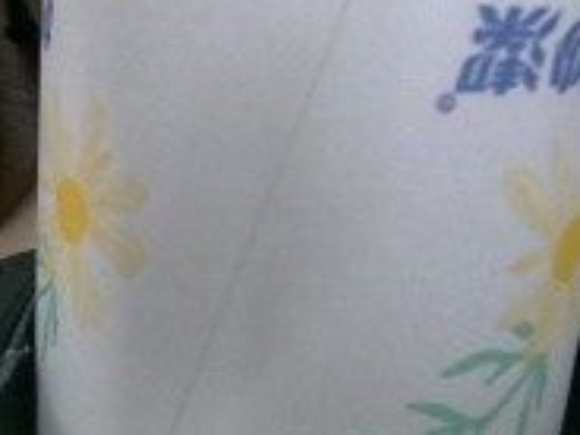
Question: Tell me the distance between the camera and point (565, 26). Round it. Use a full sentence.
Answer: Relative to the camera, point (565, 26) sits at a depth of 5 centimetres.

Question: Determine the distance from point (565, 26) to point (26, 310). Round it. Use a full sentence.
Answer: The direct distance between point (565, 26) and point (26, 310) works out to 6 centimetres.

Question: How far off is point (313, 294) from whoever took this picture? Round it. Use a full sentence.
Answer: The camera's distance to point (313, 294) comes out to 5 centimetres.

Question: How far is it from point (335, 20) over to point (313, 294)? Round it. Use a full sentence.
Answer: Going straight from point (335, 20) to point (313, 294) covers 2 centimetres.

